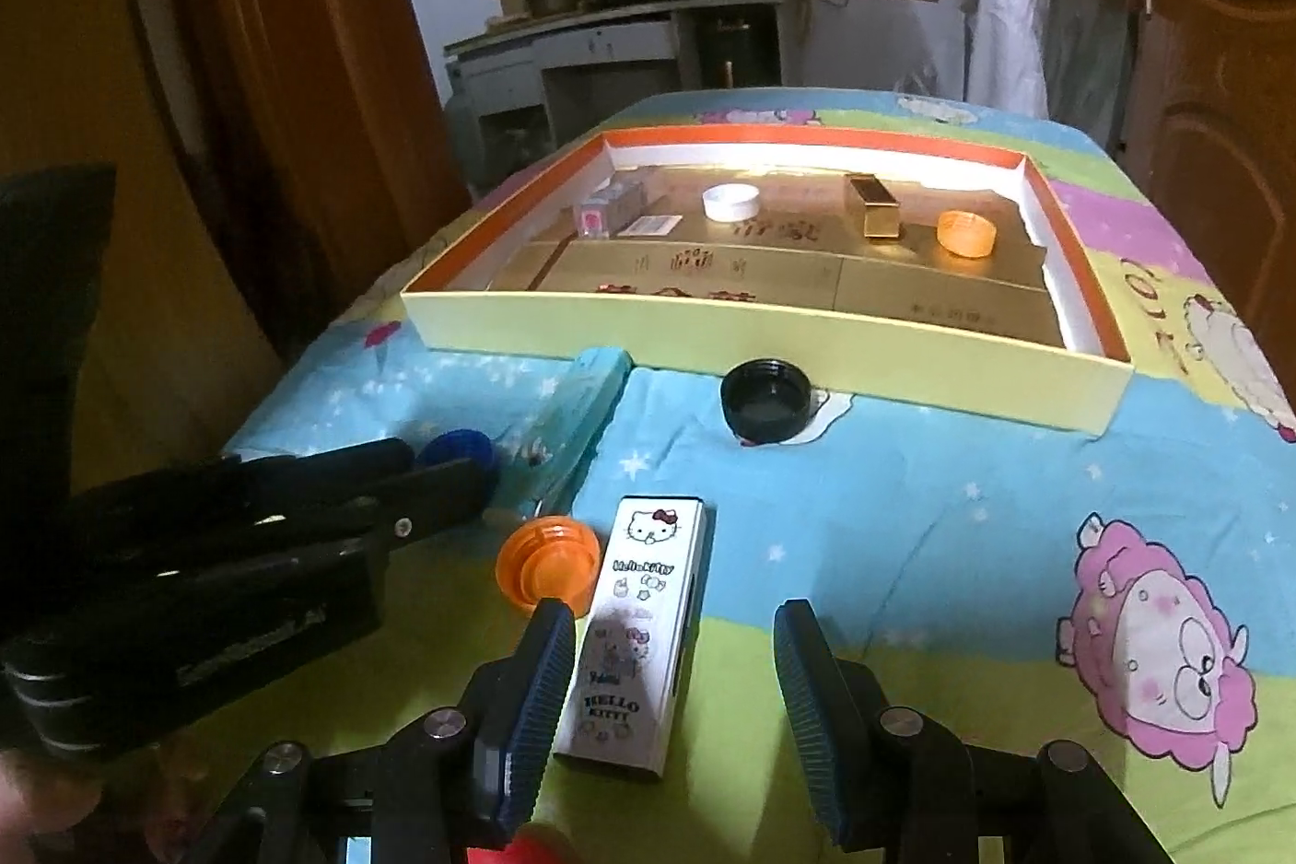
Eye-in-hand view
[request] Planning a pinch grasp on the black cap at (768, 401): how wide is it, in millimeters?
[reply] 31 mm
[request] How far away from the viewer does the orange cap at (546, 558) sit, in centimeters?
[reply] 16.2 cm
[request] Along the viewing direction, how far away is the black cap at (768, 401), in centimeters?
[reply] 18.5 cm
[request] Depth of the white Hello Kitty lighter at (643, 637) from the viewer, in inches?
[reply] 5.2 in
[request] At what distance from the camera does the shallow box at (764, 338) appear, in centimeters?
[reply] 18.7 cm
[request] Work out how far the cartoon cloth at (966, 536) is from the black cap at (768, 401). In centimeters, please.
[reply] 7.7 cm
